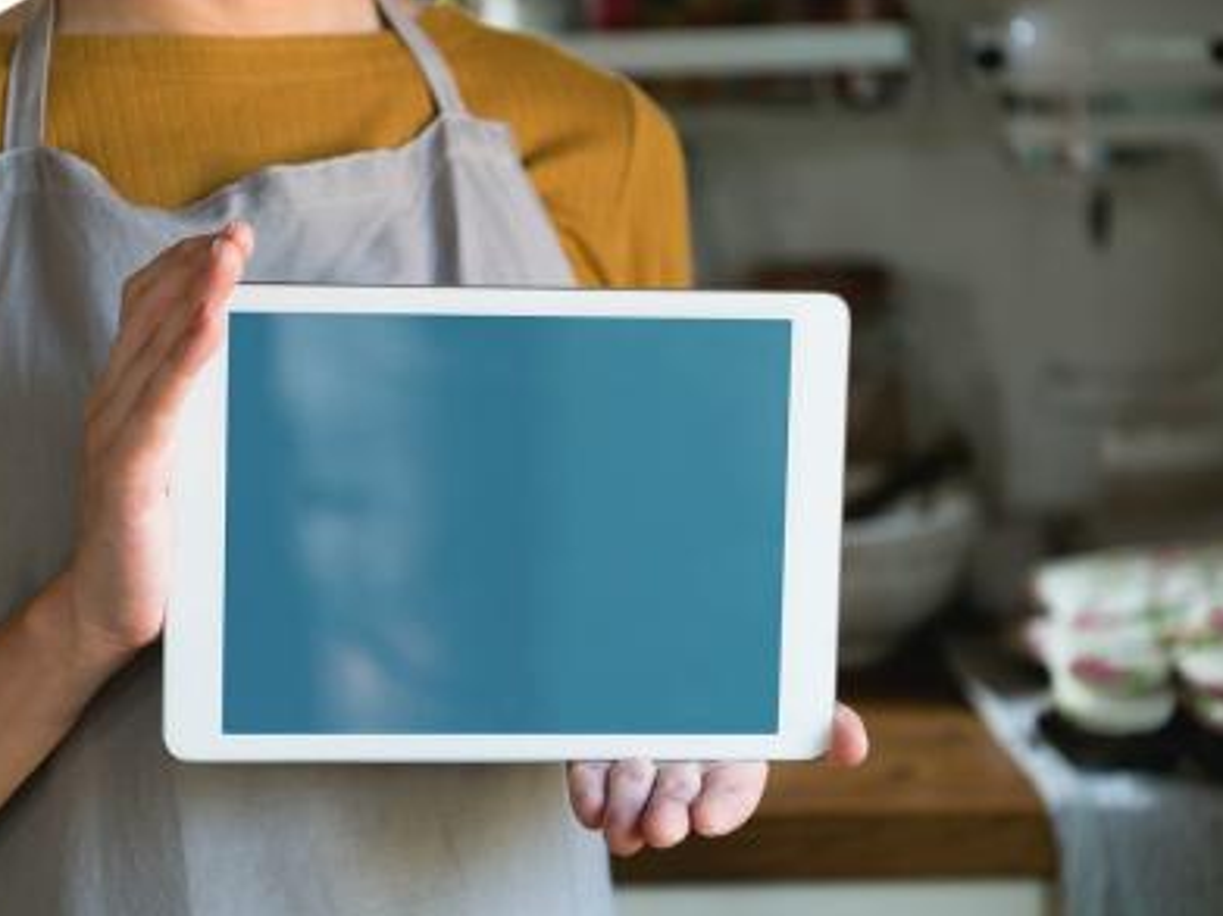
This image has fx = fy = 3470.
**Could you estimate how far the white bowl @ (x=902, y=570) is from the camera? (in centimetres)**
216.1 centimetres

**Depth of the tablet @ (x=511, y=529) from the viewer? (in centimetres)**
121.3 centimetres

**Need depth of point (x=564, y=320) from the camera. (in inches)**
47.3 inches

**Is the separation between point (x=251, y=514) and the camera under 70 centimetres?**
No

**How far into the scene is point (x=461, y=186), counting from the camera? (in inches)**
51.9 inches

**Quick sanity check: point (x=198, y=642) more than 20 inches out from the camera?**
Yes

